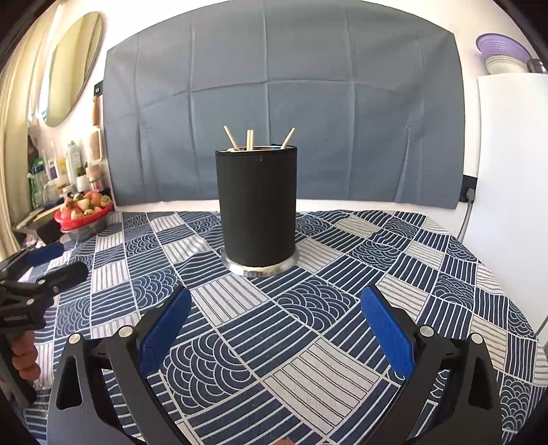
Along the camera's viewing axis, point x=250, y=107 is 45 cm out.
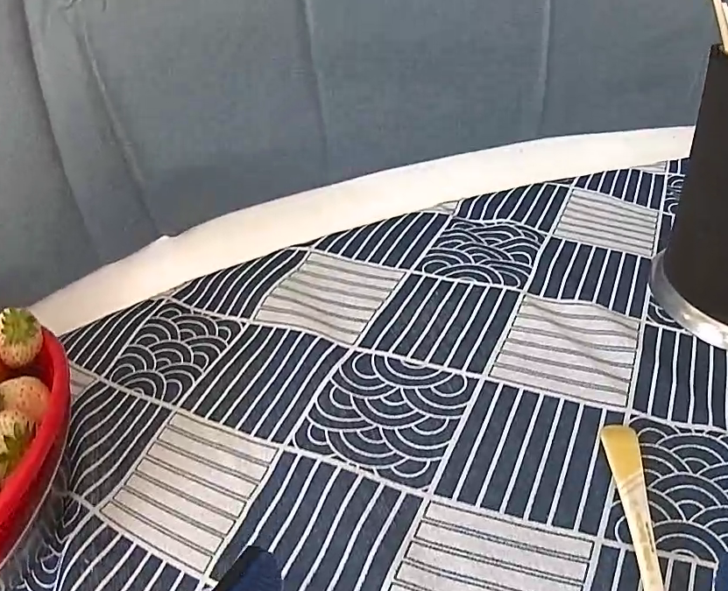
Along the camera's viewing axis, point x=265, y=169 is 43 cm out.
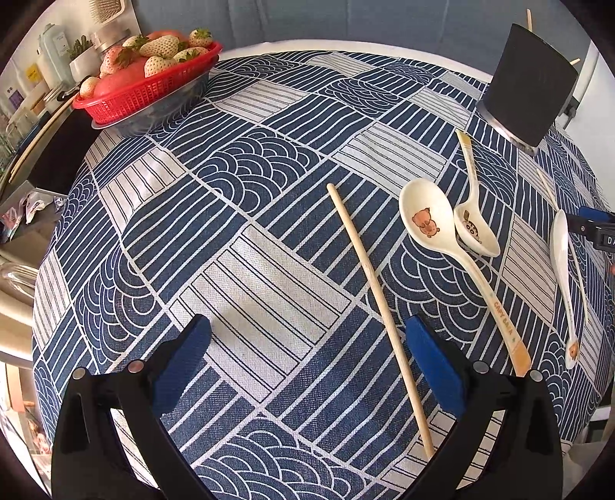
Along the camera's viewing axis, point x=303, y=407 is 10 cm out.
